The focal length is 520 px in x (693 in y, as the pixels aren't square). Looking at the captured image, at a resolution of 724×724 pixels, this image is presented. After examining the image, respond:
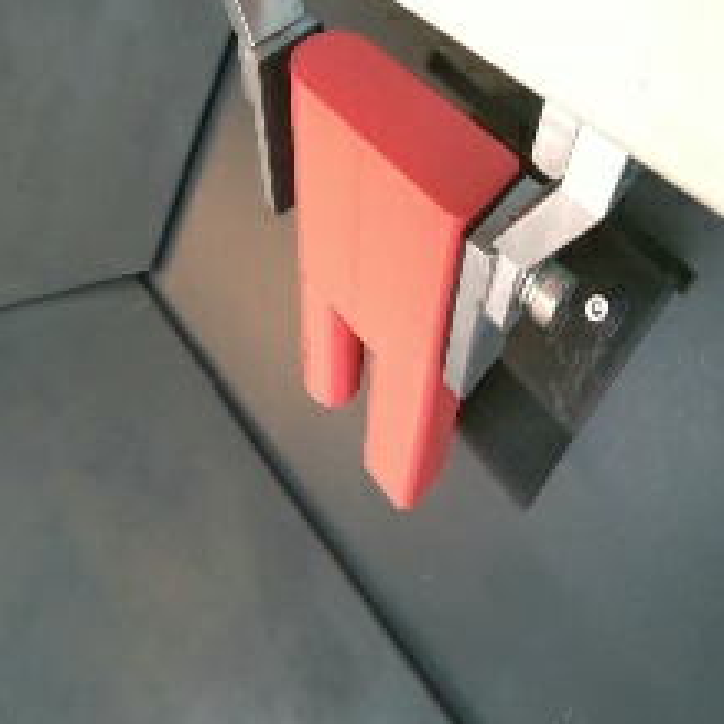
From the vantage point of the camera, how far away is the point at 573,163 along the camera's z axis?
0.297 ft

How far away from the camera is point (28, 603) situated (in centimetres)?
32.7

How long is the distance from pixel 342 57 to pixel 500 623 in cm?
25.5

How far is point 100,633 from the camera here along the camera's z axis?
1.054ft

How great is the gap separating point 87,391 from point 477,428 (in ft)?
0.950

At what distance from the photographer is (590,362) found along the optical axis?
0.257 meters

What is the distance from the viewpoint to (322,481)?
13.83 inches

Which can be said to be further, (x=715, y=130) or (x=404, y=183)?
(x=404, y=183)

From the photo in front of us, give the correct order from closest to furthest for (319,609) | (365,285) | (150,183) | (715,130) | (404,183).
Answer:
(715,130)
(404,183)
(365,285)
(319,609)
(150,183)

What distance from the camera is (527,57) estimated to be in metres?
0.075

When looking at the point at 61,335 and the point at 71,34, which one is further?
the point at 61,335

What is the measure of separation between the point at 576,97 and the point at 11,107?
1.306 feet

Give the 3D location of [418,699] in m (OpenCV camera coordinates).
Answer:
(0.034, 0.154, 0.312)

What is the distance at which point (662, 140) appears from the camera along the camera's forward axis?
0.068m

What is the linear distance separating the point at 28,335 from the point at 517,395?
36.7 centimetres

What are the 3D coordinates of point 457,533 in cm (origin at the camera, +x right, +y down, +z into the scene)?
(5.7, 7.6, 30.6)

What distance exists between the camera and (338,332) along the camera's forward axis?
0.565 feet

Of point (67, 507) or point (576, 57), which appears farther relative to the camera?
point (67, 507)

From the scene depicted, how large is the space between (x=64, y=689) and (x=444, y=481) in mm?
252

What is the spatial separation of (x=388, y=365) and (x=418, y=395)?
0.012m

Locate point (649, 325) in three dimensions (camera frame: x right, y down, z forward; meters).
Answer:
(0.135, -0.013, 0.243)

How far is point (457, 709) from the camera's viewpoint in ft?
1.040

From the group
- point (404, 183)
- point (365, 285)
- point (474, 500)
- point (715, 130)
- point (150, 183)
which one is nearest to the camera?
point (715, 130)
